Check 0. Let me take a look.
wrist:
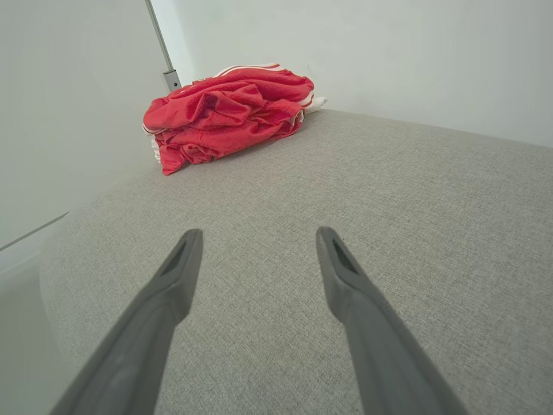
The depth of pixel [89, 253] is 32 cm.
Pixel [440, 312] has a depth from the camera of 16 cm.
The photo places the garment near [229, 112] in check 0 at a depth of 37 cm.
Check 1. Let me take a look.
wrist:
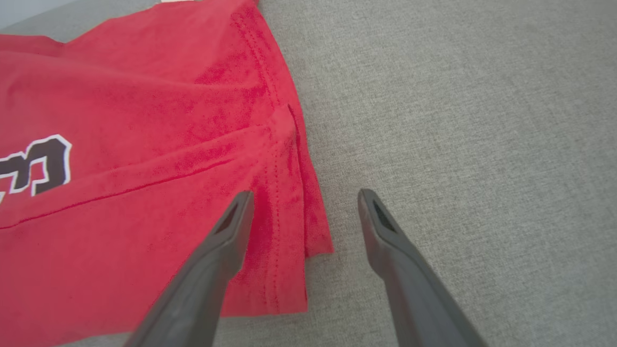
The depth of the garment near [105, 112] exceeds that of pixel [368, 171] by 3 cm.
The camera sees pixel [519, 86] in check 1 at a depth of 16 cm.
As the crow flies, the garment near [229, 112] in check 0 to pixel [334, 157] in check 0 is 14 cm.
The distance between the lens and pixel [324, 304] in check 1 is 13 cm.
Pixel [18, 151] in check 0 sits 86 cm from the camera.
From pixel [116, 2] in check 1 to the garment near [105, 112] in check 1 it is 16 cm.
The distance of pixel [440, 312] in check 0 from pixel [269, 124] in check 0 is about 32 cm.
